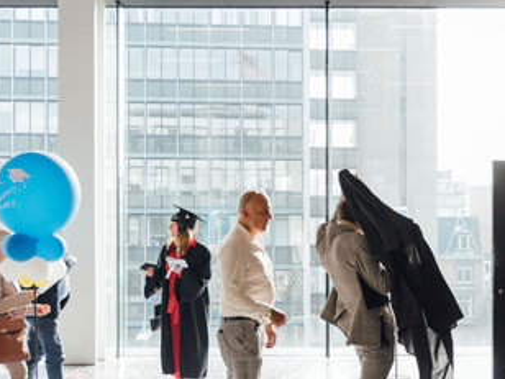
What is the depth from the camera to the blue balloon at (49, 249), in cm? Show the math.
Opposite edges: (36, 247), (66, 247)
Real size across the view ≈ 17.0 cm
Apparent size = 66 − 36 = 30 px
Focal length ≈ 730 px
Depth = focal length × real size ÷ apparent size = 730 × 17.0 ÷ 30 = 413.7 cm
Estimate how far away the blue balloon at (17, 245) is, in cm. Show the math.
Opposite edges: (2, 247), (36, 247)
Real size across the view ≈ 18.1 cm
Apparent size = 36 − 2 = 34 px
Depth = focal length × real size ÷ apparent size = 730 × 18.1 ÷ 34 = 388.6 cm
